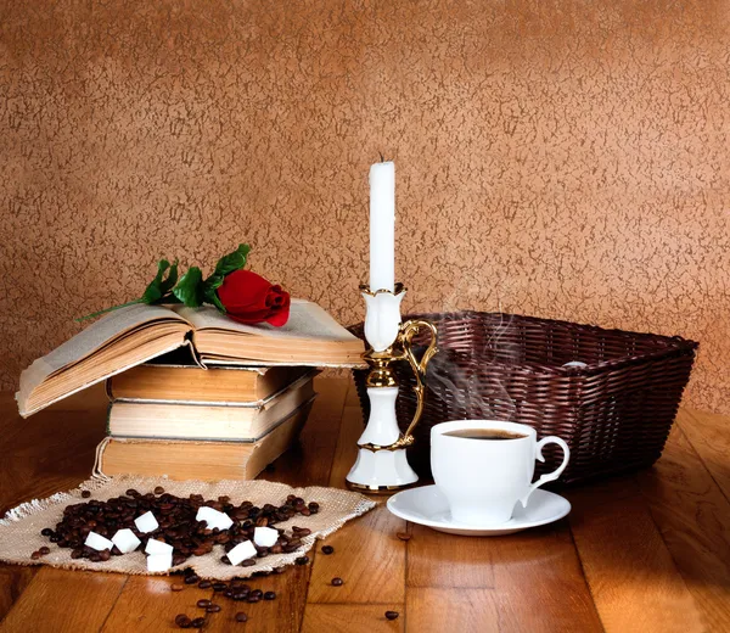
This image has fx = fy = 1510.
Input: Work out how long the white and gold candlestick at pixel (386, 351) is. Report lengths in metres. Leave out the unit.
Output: 0.28
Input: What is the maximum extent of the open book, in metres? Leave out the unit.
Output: 0.29
